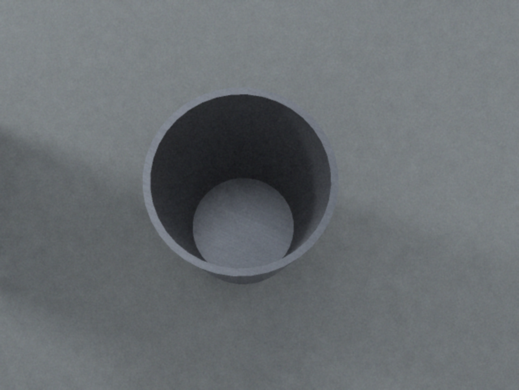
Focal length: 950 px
Report the depth value at the cup at (240, 183). Roughly is fine. -> 46 centimeters.
Estimate how far from the lens point (249, 194) is. Roughly is fine. -> 46 centimeters.
Does point (38, 197) sit beyond the 80 centimeters mark from the camera? True or false? -> False.
How far is point (11, 76) from me, looking through this camera? Roughly is fine. -> 48 centimeters.
the depth at point (105, 123)? Roughly is fine. -> 47 centimeters.
Give me the range from the camera to point (175, 258). Roughly is fine. -> 45 centimeters.
How far away from the viewer does point (242, 204) sit? Roughly is fine. -> 46 centimeters.
Find the real distance, not the image one, between the cup at (240, 183) and point (38, 197). Roughly is fine. -> 10 centimeters.
